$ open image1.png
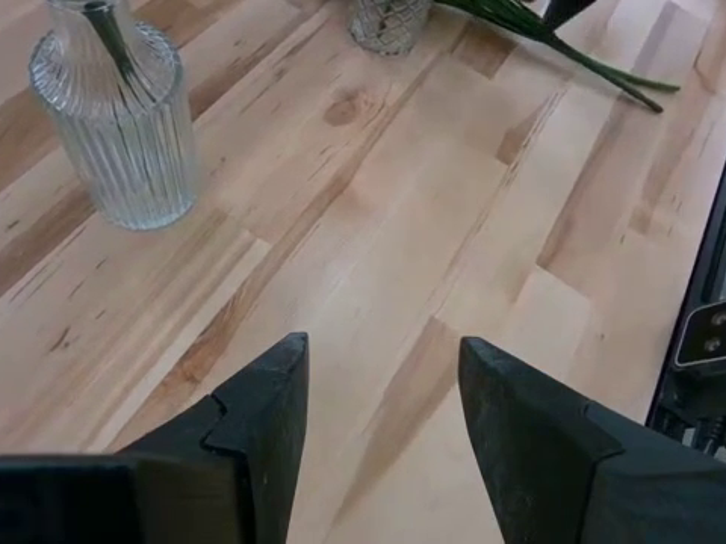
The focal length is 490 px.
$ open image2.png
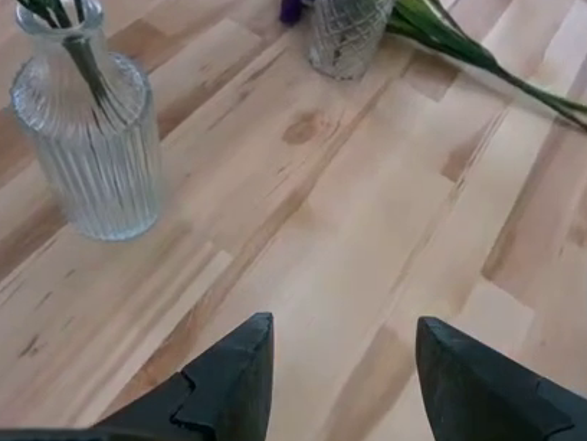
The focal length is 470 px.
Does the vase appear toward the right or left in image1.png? left
